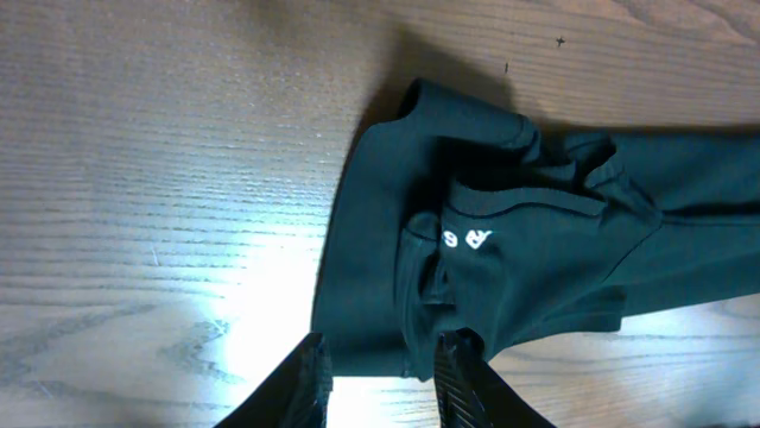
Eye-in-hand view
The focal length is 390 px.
(1) Along the approach axis only, how far from the fingertips to the black garment at x=555, y=239?
Solution: about 130mm
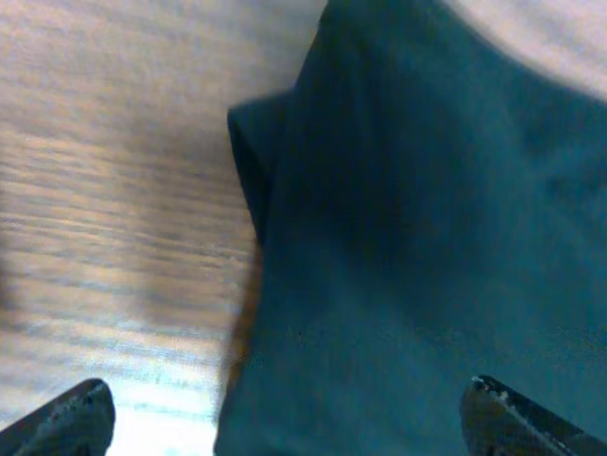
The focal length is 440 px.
(2) Along the approach axis only, how far from the fingertips to the fabric at x=485, y=215?
Solution: about 113mm
